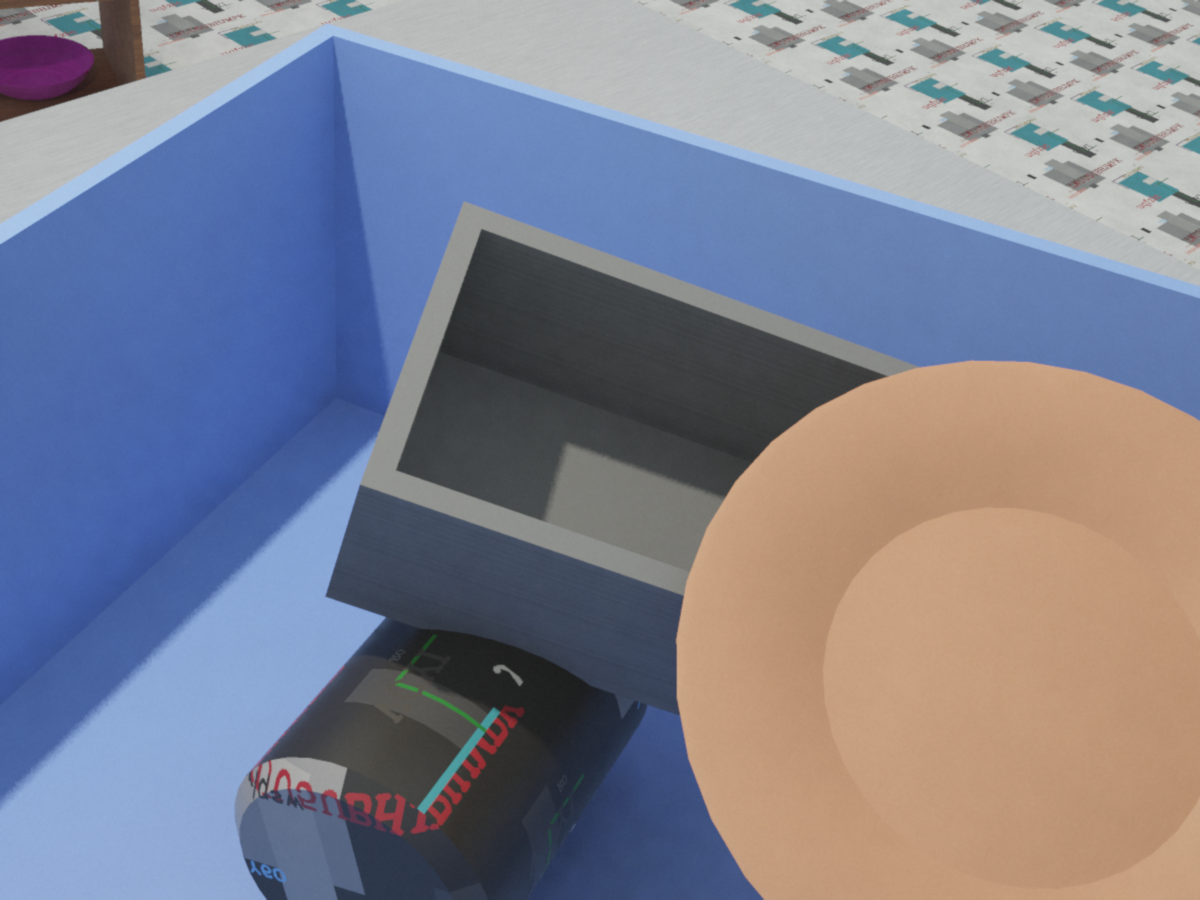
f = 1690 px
(1) Which object, the jar near <429, 773> or the bin near <574, 444>, has more distance to the camera?
Solution: the bin
(2) is the camera less than 130 cm away from the point at <217, 636>
Write 1 for yes and 0 for no.
Solution: 1
(3) If you measured straight from the point at <986, 751> to the point at <395, 25> with a ruler, what would you get?
Solution: 72.2 cm
(4) How far does the camera sit from the point at <1069, 631>?
Solution: 45.6 cm
(5) Report the point-to-point distance between the jar near <429, 773> and the bin near <574, 444>.
Solution: 13.2 cm
(6) Depth check: which is nearer the camera, the point at <751, 290> or the point at <986, 751>?
Solution: the point at <986, 751>
(7) Which object, the point at <186, 9> or the point at <969, 228>, has more distance to the camera?
Solution: the point at <186, 9>
